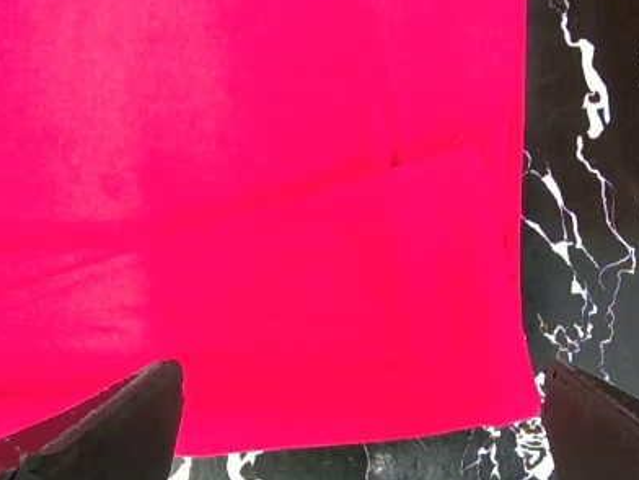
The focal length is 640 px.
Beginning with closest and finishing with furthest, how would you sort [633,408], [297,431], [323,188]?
[633,408] → [297,431] → [323,188]

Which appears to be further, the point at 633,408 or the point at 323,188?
the point at 323,188

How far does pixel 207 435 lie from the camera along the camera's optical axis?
0.960ft

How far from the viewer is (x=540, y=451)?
0.966 feet

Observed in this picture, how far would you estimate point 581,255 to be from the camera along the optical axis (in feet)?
1.018

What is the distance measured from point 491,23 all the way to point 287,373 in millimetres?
203

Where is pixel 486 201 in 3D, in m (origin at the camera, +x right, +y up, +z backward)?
(0.080, 0.018, -0.302)

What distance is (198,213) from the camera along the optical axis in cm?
31.5

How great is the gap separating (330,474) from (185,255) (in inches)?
4.91

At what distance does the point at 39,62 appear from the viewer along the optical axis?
0.332 meters

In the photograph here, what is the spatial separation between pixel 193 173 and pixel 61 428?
224 millimetres

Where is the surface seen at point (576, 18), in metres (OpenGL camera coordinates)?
(0.134, 0.115, -0.332)

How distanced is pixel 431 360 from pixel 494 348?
3.1 cm

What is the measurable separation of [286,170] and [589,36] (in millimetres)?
172

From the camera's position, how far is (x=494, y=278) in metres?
0.299

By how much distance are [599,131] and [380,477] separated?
20.5cm

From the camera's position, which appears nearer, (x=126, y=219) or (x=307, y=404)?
(x=307, y=404)

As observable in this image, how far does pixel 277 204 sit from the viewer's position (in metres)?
0.311

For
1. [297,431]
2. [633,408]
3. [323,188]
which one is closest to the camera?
[633,408]

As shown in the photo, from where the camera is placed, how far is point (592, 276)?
0.308 m

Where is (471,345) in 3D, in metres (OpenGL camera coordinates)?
(0.072, -0.050, -0.295)

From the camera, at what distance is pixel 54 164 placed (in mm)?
322

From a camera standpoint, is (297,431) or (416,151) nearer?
(297,431)
